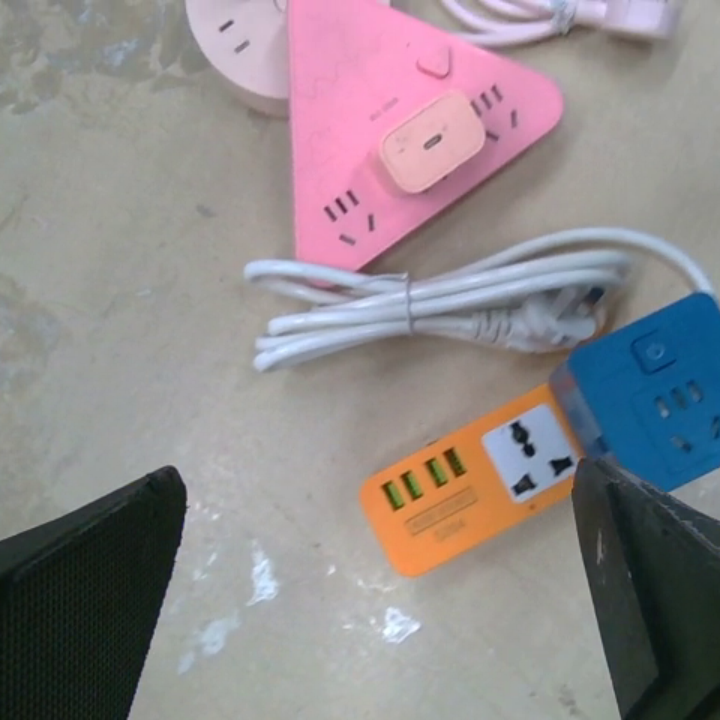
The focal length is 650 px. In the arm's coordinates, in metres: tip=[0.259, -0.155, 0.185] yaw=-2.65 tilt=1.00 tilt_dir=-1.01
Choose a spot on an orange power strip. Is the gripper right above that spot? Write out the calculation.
Orange power strip: at (494, 471)
Spot straight below the gripper: (434, 470)
Gap right in the image ≈ 0.027 m
Gap up in the image ≈ -0.001 m
Image right, in the arm's axes = (cos(yaw), sin(yaw)) = (cos(-2.65), sin(-2.65)) = (-0.882, -0.472)
Image up, in the arm's axes = (-sin(yaw), cos(yaw)) = (0.472, -0.882)
Move = gap right * image right + gap up * image up = 0.027 * (-0.882, -0.472) + (-0.001) * (0.472, -0.882) = (-0.024, -0.012) m
Target = tip + move = (0.259, -0.155) + (-0.024, -0.012) = (0.235, -0.167) m
Distance to move = sqrt((-0.024)^2 + (-0.012)^2) = 0.027 m
Lined up (within 0.02 m)? 0.027 >= 0.02, so no
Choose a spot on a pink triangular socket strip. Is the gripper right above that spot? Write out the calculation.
Pink triangular socket strip: at (378, 63)
Spot straight below the gripper: (434, 470)
Gap right in the image ≈ -0.023 m
Gap up in the image ≈ 0.180 m
Image right, in the arm's axes = (cos(yaw), sin(yaw)) = (cos(-2.65), sin(-2.65)) = (-0.882, -0.472)
Image up, in the arm's axes = (-sin(yaw), cos(yaw)) = (0.472, -0.882)
Move = gap right * image right + gap up * image up = -0.023 * (-0.882, -0.472) + 0.180 * (0.472, -0.882) = (0.105, -0.148) m
Target = tip + move = (0.259, -0.155) + (0.105, -0.148) = (0.364, -0.303) m
Distance to move = sqrt(0.105^2 + (-0.148)^2) = 0.181 m
Lined up (within 0.02 m)? 0.181 >= 0.02, so no
